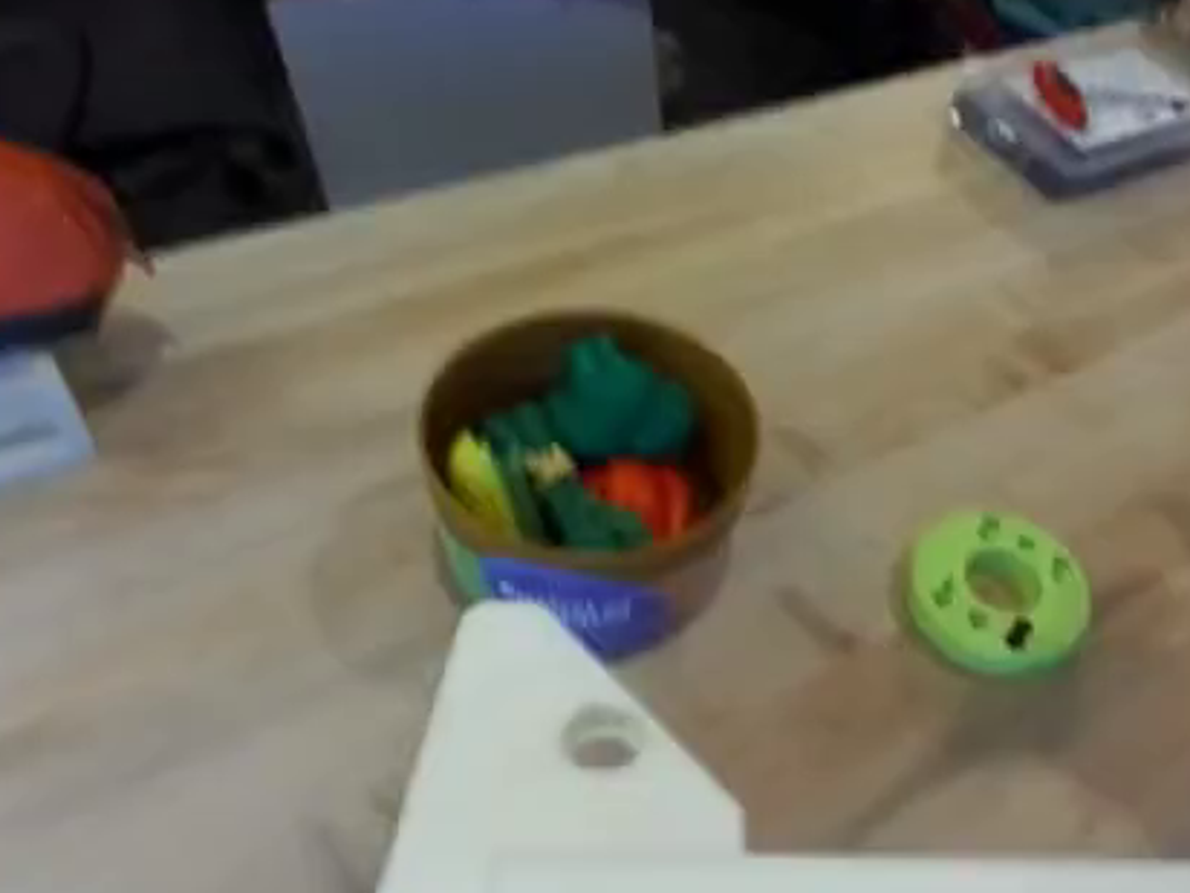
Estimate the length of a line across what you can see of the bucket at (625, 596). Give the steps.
Physical span ≈ 12.9 cm
Edges: (419, 426), (734, 522)
Apparent span = √((734 - 419)² + (522 - 426)²) = 329 px
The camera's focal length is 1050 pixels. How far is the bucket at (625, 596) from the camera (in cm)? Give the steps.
Distance from the camera = focal length × physical span / apparent span = 1050 × 12.9 / 329 = 41.2 cm
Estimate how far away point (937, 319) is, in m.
0.65
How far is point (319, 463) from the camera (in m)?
0.51
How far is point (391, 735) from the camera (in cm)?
42.6
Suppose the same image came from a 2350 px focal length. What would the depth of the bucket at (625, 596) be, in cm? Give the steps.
Distance from the camera = focal length × physical span / apparent span = 2350 × 12.9 / 329 = 92.1 cm
